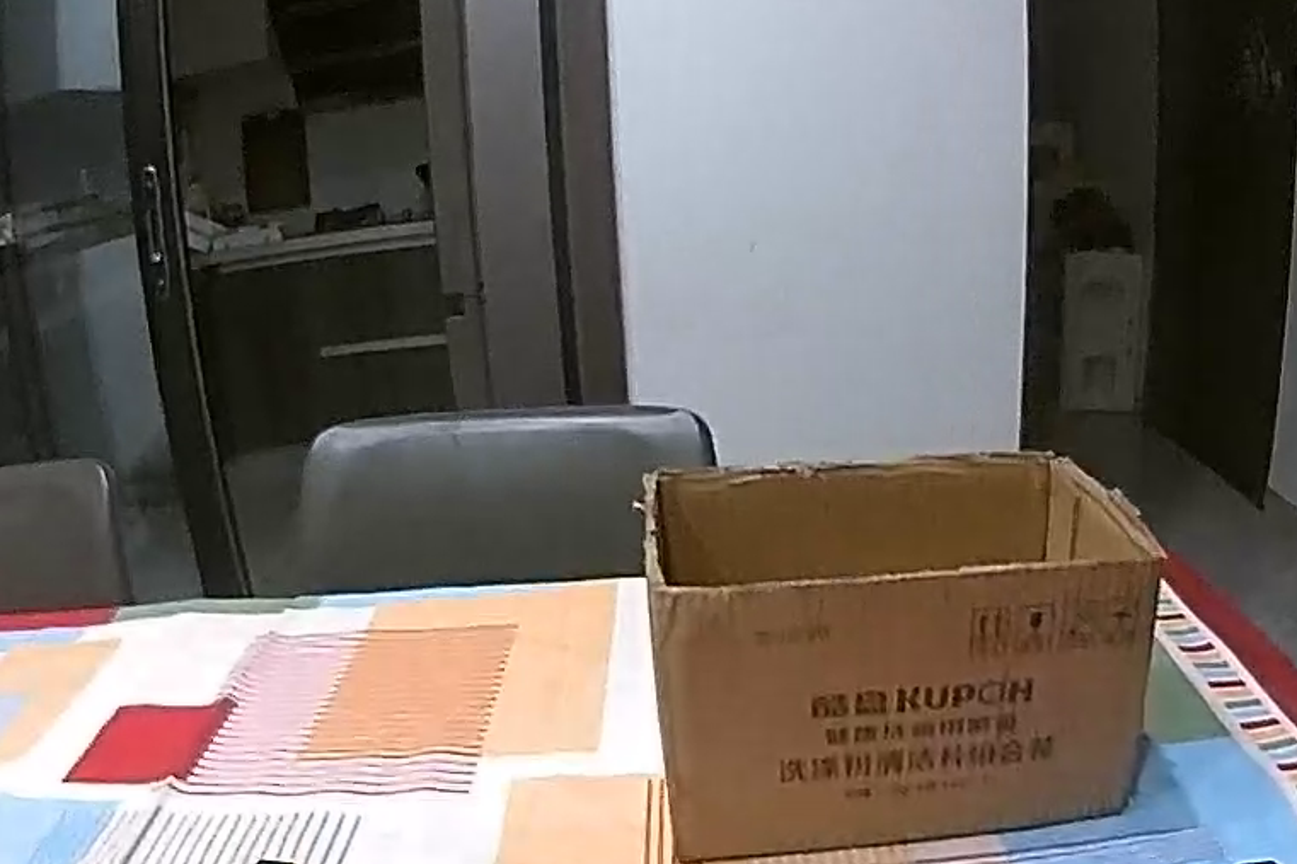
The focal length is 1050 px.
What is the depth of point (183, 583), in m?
1.714
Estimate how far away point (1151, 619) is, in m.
0.463
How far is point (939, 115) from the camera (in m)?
1.376
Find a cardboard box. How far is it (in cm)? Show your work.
Position in the image: (914, 648)
Endpoints: (656, 667), (1151, 640)
Apparent size = √((1151 - 656)² + (667 - 640)²) = 496 px
Actual size ≈ 22.8 cm
Distance = focal length · actual size / apparent size = 1050 · 22.8 / 496 = 48.3 cm
